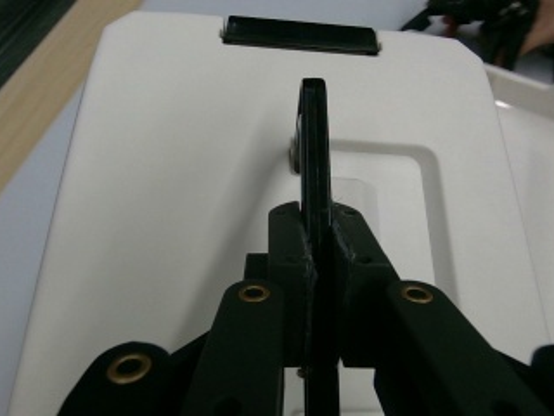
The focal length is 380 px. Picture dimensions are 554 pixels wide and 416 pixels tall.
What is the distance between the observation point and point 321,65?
7.45 inches

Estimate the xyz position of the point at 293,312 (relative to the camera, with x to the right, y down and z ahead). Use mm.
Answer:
(4, 22, 79)

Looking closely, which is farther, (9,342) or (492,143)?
(9,342)

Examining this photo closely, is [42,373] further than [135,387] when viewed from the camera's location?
Yes

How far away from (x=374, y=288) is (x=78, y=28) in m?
0.535

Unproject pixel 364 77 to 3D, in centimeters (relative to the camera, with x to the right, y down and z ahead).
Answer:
(4.4, -6.6, 19.0)

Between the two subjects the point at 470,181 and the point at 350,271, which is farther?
the point at 470,181

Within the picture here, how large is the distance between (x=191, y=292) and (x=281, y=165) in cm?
6.7

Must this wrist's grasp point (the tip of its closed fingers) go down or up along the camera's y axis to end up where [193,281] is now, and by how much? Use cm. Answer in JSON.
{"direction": "down", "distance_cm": 2.0}

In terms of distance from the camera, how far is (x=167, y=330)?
0.431 ft

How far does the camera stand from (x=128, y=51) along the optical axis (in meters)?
0.182

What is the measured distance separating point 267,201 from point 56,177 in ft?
0.965

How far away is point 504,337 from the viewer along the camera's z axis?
15.3 cm

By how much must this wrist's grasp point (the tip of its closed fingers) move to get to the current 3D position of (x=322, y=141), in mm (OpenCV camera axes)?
(4, -28, 4)

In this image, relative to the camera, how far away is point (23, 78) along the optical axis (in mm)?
435

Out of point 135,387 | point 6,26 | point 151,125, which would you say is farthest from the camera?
point 6,26

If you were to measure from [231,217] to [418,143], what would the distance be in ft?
0.317

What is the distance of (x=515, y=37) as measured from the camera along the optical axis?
41.2cm

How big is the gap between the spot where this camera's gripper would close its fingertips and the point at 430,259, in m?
0.081

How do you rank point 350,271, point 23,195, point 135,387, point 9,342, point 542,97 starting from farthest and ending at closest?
point 542,97, point 23,195, point 9,342, point 350,271, point 135,387

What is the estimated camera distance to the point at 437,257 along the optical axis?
0.547ft

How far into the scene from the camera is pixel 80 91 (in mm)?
417

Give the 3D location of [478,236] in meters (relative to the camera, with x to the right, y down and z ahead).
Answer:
(0.091, 0.013, 0.169)

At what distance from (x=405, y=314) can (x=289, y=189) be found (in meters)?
0.106

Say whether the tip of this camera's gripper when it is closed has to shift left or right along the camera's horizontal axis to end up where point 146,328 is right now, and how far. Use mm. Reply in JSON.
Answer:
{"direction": "left", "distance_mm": 56}

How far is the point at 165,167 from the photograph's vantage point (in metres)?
0.163

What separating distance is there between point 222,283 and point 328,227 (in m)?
0.060
